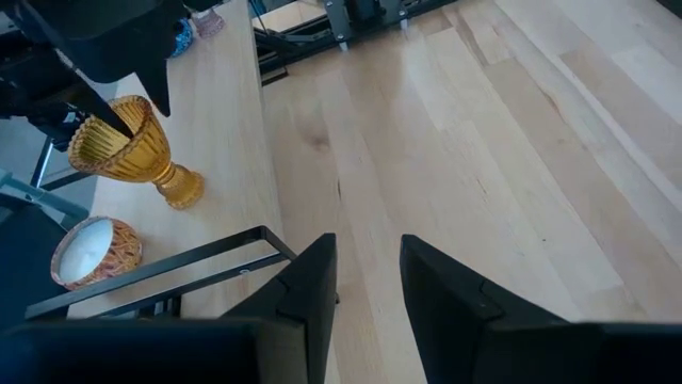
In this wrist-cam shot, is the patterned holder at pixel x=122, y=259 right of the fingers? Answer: no
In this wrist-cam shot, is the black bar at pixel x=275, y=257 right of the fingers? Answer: no
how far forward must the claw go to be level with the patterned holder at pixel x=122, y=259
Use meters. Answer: 0.140 m
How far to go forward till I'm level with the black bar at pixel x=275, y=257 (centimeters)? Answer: 13.4 cm
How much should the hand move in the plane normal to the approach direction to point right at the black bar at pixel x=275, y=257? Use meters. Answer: left: 0.060 m, then down: 0.085 m
